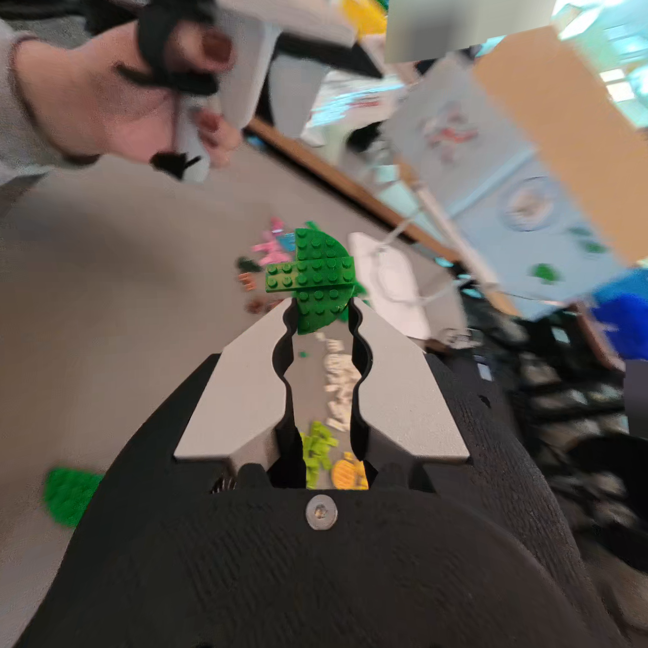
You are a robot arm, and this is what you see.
Prompt: Estimate how far from the lens the surface at (640, 450) is. Use inches.
Response: The depth is 54.6 inches.

Prompt: What distance separates the surface at (53, 312) from the camera, in inches?
Response: Close to 9.5 inches.

Prompt: The surface at (32, 488) — depth, in inches?
Response: Maybe 7.6 inches.

Prompt: which one is more distant the surface at (594, 56) or the surface at (278, 116)
Response: I think the surface at (594, 56).

Prompt: How far back from the lens is the surface at (551, 88), in inches?
Response: Its depth is about 13.5 inches.

Prompt: Quick one: depth of the surface at (253, 19), in inches?
Response: The depth is 4.9 inches.

